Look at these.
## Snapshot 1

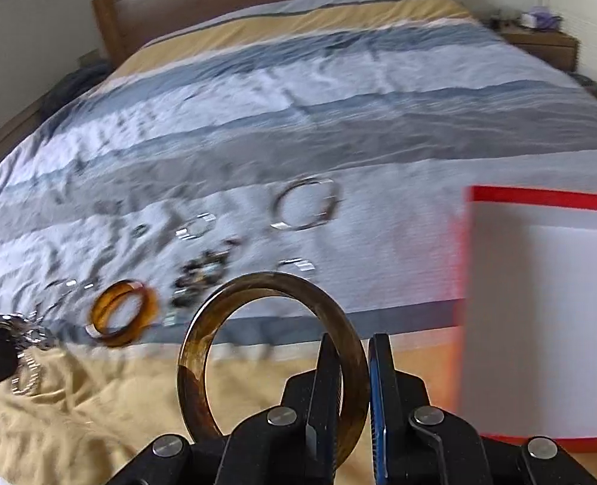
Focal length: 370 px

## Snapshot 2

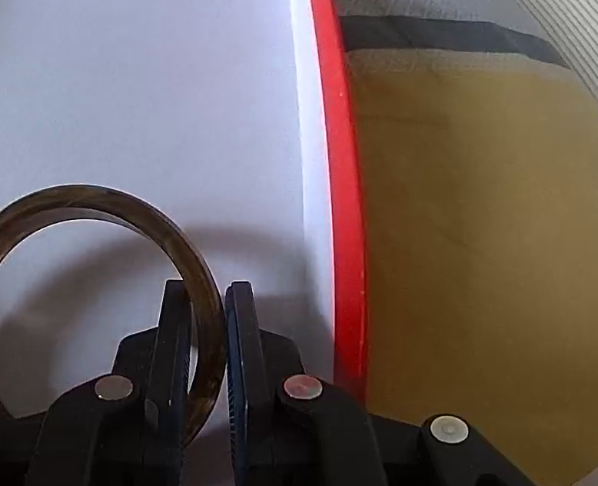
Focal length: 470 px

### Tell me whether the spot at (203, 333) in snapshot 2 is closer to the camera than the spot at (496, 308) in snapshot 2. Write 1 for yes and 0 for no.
1

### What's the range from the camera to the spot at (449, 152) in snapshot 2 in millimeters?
170 mm

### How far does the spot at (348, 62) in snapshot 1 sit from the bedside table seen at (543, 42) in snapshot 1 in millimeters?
1100 mm

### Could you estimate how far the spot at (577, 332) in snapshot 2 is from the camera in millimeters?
154 mm

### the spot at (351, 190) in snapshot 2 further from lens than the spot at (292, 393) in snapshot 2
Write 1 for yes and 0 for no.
1

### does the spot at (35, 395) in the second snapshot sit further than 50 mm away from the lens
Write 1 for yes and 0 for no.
1

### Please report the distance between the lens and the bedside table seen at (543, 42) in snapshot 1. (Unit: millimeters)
1156 mm

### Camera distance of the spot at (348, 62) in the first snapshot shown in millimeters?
768 mm

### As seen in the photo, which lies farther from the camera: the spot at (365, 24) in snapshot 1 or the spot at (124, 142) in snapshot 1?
The spot at (365, 24) in snapshot 1

